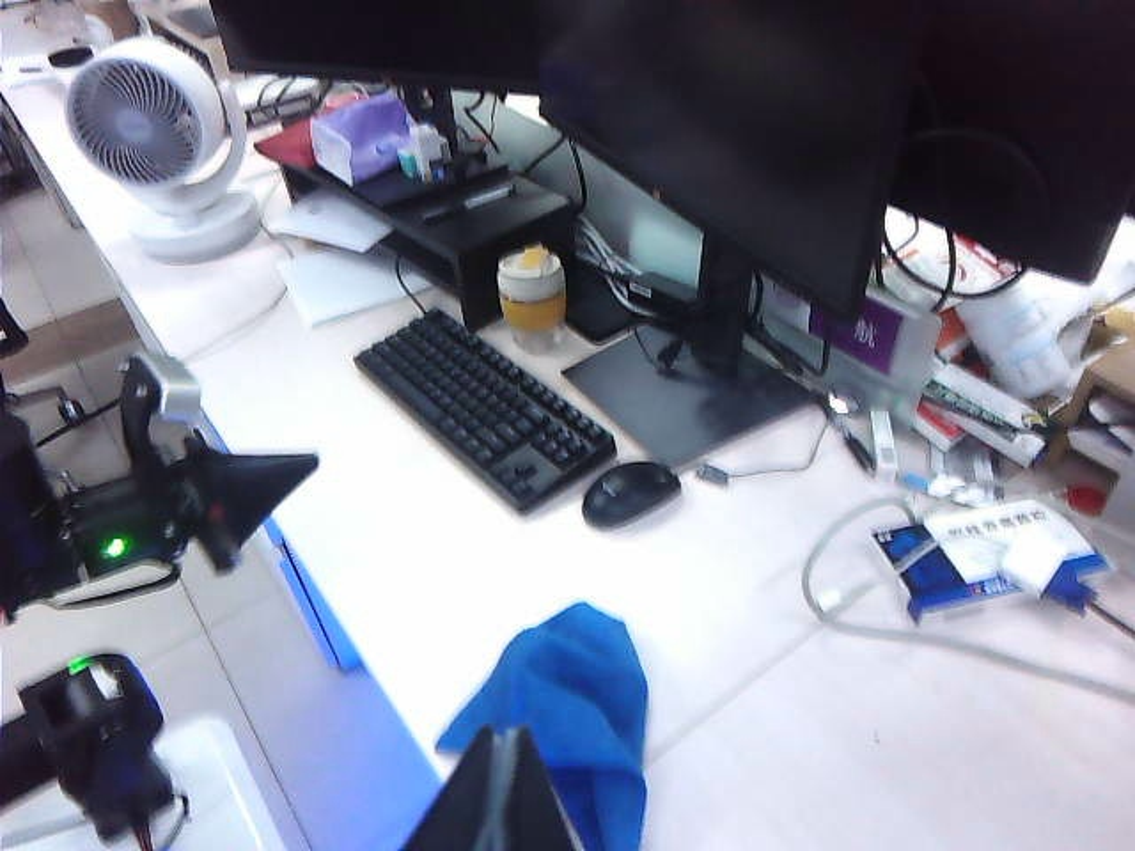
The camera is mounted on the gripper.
The left gripper takes the keyboard at (509, 426) and the right gripper takes the black mouse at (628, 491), both held across their width. Which gripper is closed further, left arm or right arm?
Answer: right arm
If a camera's view just spans the black mouse, would the keyboard at (509, 426) at that same distance fit inside it too?
Answer: no
